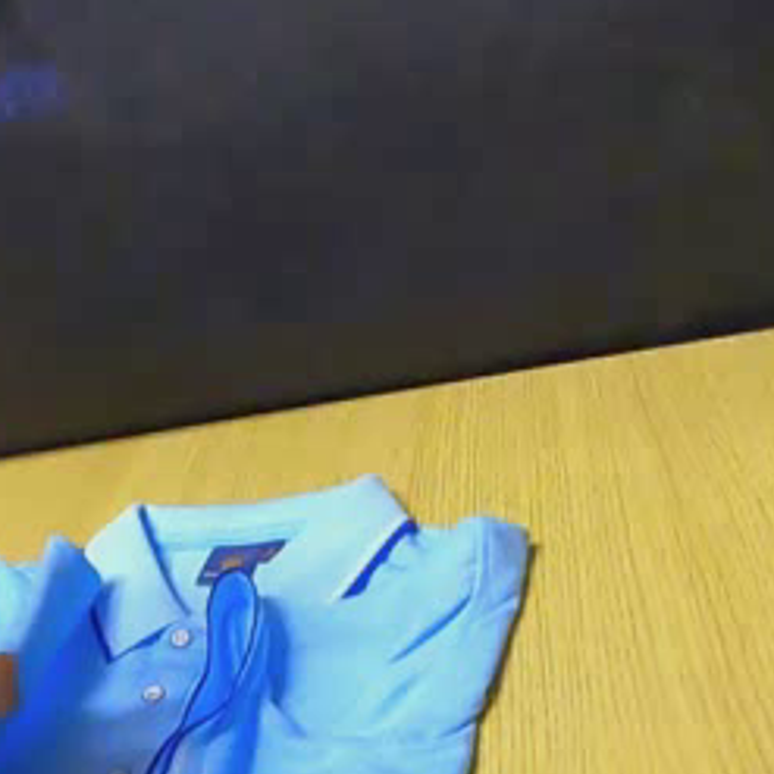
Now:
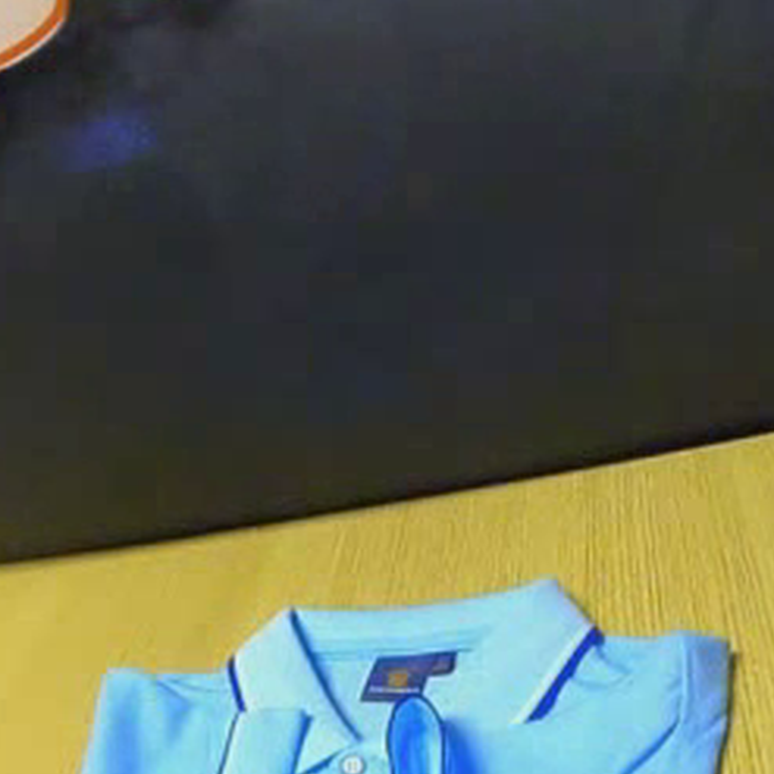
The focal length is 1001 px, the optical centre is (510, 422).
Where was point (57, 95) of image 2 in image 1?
out of view
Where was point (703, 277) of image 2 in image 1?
[528, 210]
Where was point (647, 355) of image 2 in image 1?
[474, 282]
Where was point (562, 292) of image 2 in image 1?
[396, 221]
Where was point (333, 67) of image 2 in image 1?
[197, 11]
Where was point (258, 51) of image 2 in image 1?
out of view
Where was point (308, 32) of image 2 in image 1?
out of view
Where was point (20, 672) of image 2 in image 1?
out of view
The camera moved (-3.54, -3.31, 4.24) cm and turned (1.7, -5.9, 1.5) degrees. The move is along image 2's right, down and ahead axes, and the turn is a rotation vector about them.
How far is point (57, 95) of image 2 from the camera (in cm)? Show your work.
In image 1: out of view, so can't triangulate
Depth by eye ≈ 42.7 cm
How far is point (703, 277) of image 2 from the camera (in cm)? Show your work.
In image 1: (528, 210)
Lens distortion: too large to triangulate
Depth by eye ≈ 49.2 cm
